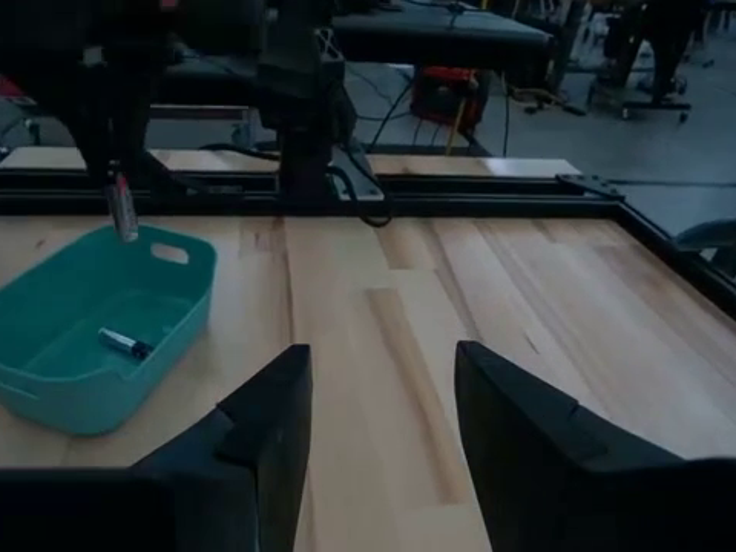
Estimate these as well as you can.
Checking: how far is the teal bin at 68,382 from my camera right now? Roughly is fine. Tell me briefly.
From the lens, the teal bin at 68,382 is about 25 centimetres away.
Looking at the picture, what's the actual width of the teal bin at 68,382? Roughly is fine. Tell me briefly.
Measured across, the teal bin at 68,382 comes to 16 centimetres.
